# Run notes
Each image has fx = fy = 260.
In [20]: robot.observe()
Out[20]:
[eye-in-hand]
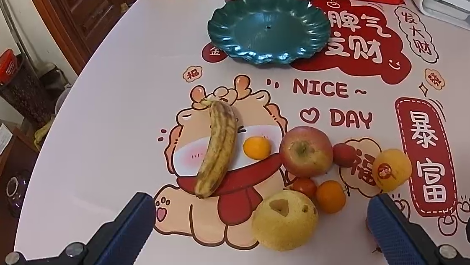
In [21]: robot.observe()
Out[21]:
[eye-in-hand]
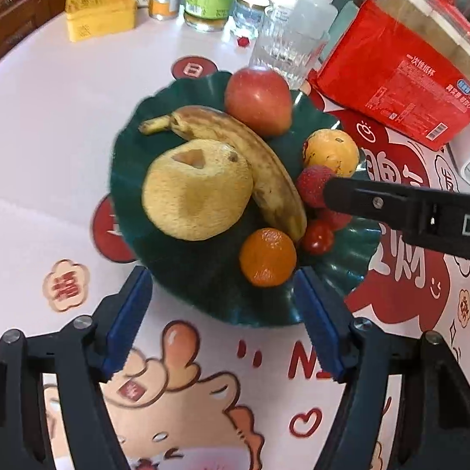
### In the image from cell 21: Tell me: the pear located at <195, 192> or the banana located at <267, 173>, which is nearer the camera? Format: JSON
{"result": "pear"}

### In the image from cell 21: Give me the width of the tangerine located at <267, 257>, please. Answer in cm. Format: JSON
{"result_cm": 4}

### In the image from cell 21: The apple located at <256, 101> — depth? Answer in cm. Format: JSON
{"result_cm": 20}

